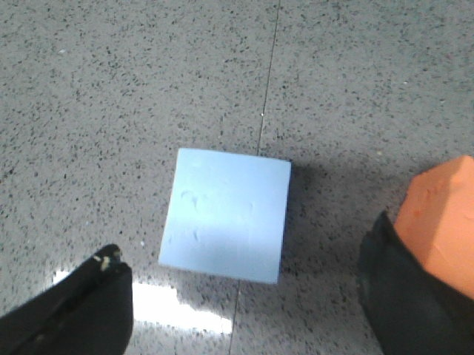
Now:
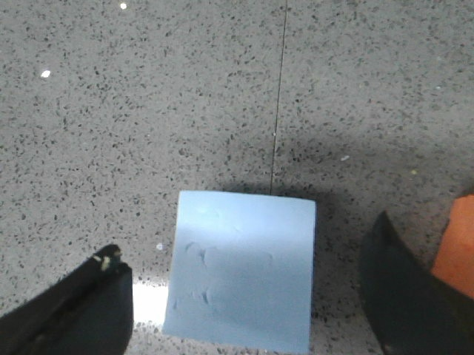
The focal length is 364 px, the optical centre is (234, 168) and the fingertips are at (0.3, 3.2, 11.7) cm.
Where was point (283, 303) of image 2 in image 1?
[259, 242]
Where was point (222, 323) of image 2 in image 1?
[208, 256]
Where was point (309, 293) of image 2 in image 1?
[280, 234]
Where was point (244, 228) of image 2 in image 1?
[231, 182]
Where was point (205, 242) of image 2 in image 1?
[198, 190]
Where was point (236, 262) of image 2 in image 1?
[223, 208]
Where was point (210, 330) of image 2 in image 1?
[198, 261]
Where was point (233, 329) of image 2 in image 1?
[216, 261]
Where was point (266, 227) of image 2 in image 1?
[249, 181]
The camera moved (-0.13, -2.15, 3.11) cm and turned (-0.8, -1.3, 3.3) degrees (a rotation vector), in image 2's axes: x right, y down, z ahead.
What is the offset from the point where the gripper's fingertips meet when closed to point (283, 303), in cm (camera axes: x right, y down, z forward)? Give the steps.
In image 1: (259, 242)
Lens distortion: small
Without the rotation = (259, 242) rotated by (0.8, 1.3, -3.3) degrees = (271, 235)
Disparity in y = 235 - 303 = -68 px
Pixels from centre = 235 - 168 = 67 px
Depth = (focal length * move down - pixels from centre * move ahead) / disparity = (364 * (-2.15) - 67 * 3.11) / (-68) = (-782.6 - 208.37) / (-68) = -990.97 / (-68) = 14.6 cm
Right of the camera = (x - centre x) * depth / focal length = (283 - 234) * 14.6 / 364 = 2.0 cm
Down from the camera = (y - centre y) * depth / focal length = (303 - 168) * 14.6 / 364 = 5.4 cm
Offset = (right, down, depth) - fingertips = (2.0, 5.4, 14.6) - (0.3, 3.2, 11.7) = (1.7, 2.2, 2.9) cm
Between the fingers? no
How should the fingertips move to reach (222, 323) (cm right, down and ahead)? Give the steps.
In image 1: (208, 256)
Lens distortion: small
Without the rotation = (208, 256) rotated by (0.8, 1.3, -3.3) degrees = (221, 252)
Disparity in y = 252 - 323 = -71 px
Pixels from centre = 252 - 168 = 84 px
Depth = (focal length * move down - pixels from centre * move ahead) / disparity = (364 * (-2.15) - 84 * 3.11) / (-71) = (-782.6 - 261.24) / (-71) = -1043.84 / (-71) = 14.7 cm
Right of the camera = (x - centre x) * depth / focal length = (222 - 234) * 14.7 / 364 = -0.5 cm
Down from the camera = (y - centre y) * depth / focal length = (323 - 168) * 14.7 / 364 = 6.3 cm
Offset = (right, down, depth) - fingertips = (-0.5, 6.3, 14.7) - (0.3, 3.2, 11.7) = (-0.8, 3.1, 3.0) cm
Between the fingers? no
